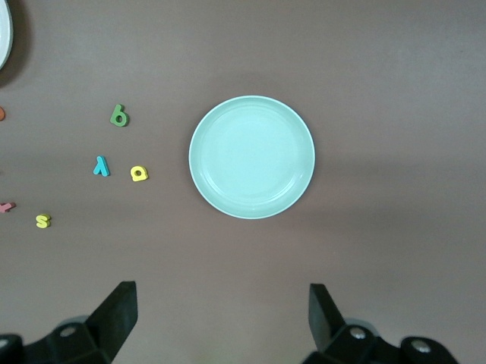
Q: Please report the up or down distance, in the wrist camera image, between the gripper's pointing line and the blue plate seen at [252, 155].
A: 68mm up.
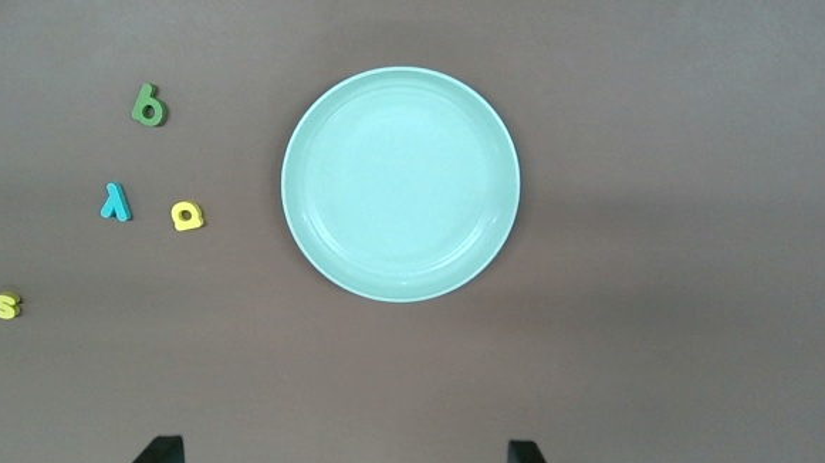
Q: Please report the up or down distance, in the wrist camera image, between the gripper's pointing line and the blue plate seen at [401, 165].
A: 98mm up.
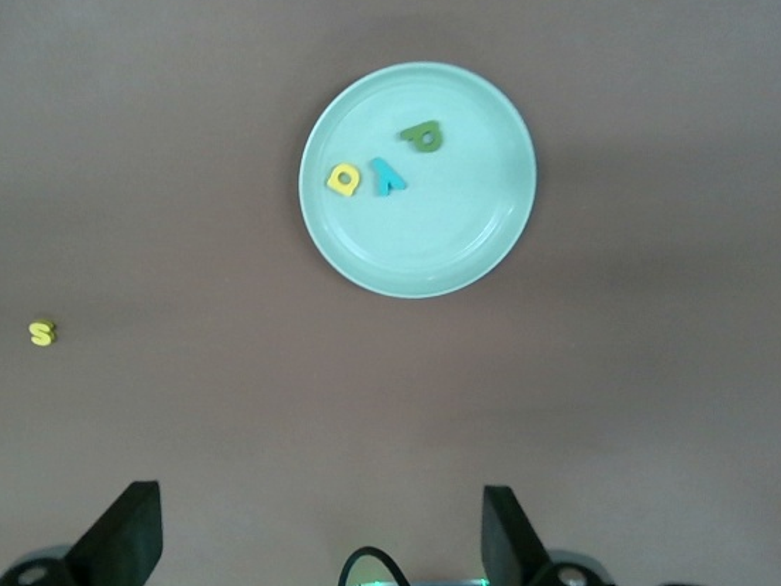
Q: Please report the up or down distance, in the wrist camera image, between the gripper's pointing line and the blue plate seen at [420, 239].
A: 73mm up.
